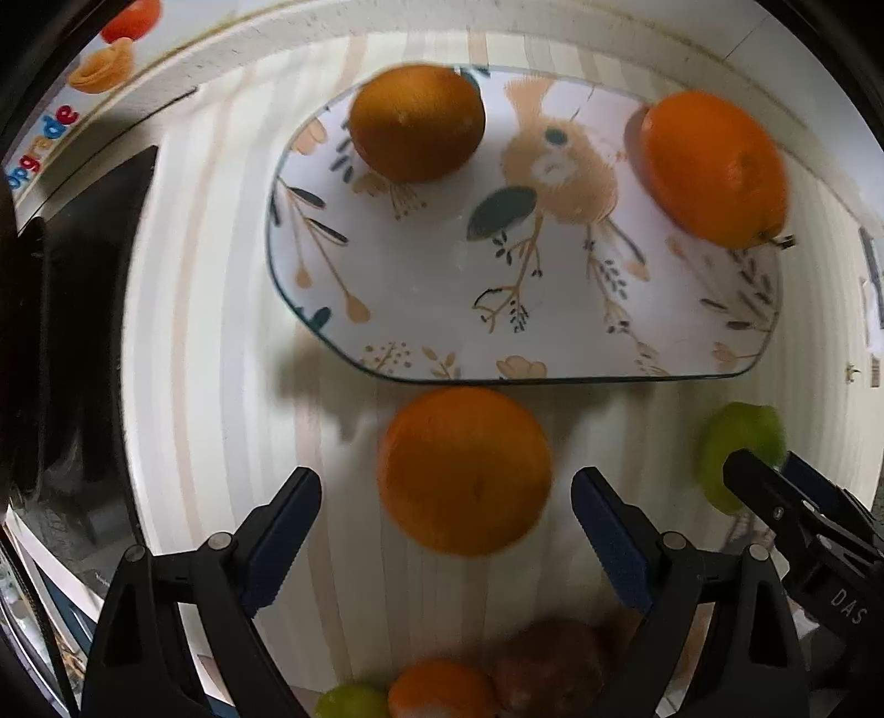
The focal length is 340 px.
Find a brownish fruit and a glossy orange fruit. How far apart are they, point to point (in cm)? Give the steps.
Brownish fruit: pixel (419, 118), depth ≈ 9.2 cm
Glossy orange fruit: pixel (464, 462), depth ≈ 10.2 cm
Gap in the image plane ≈ 11.7 cm
Depth gap = 10.2 - 9.2 = 1.0 cm
Distance = √(gap in the image plane² + depth gap²) = √(11.7² + 1.0²) = 11.7 cm
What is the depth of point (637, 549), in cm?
6.4
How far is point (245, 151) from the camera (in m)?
0.144
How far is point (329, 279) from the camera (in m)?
0.130
